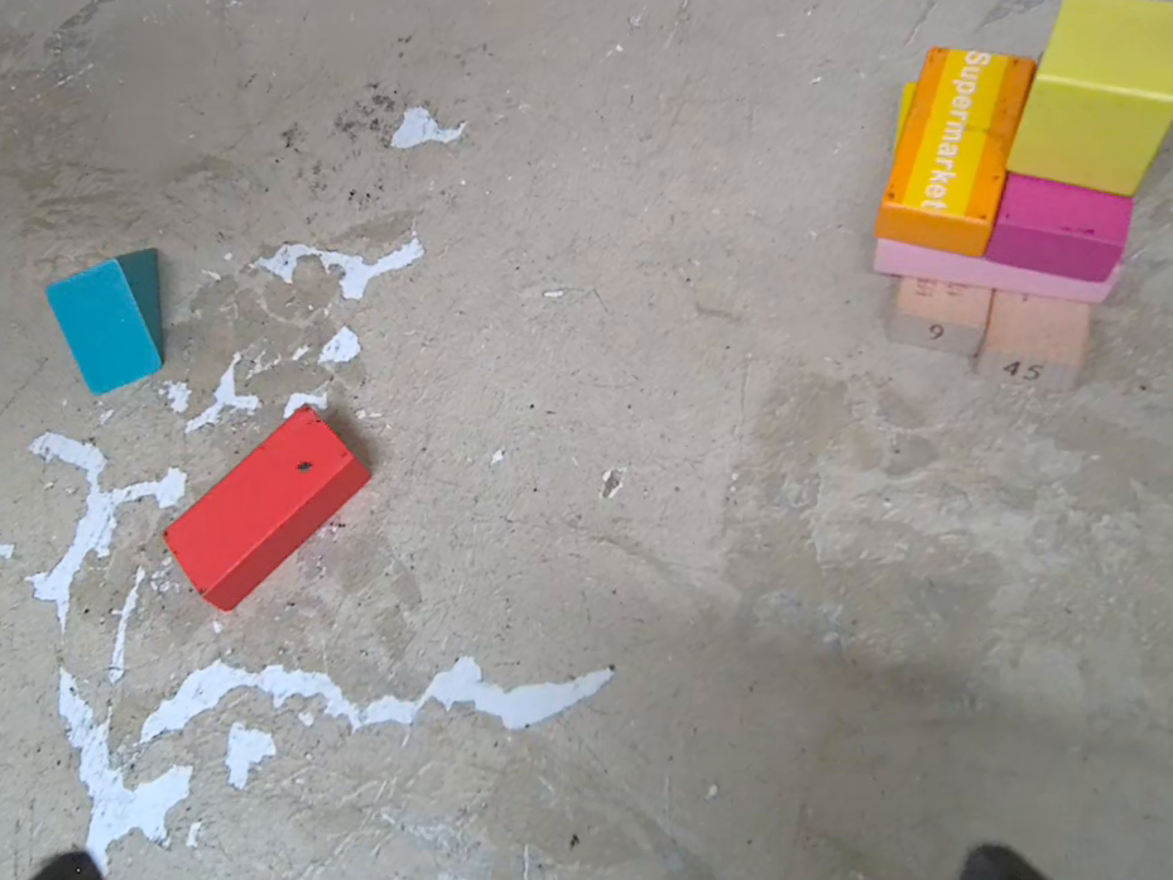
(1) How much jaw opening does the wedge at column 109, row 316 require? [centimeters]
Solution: It measures about 3.6cm.
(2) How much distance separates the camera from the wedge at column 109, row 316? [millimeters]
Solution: It's roughly 313mm from the lens.
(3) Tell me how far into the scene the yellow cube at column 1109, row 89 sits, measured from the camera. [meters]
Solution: Depth: 0.192m.
